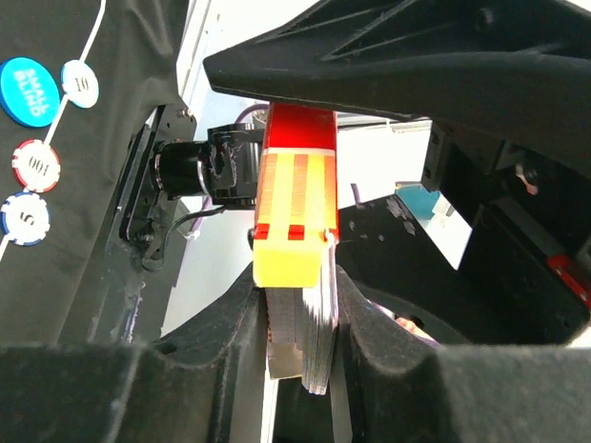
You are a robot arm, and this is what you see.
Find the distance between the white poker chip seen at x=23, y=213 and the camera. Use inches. 11.9 inches or so.
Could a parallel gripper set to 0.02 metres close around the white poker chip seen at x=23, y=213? No
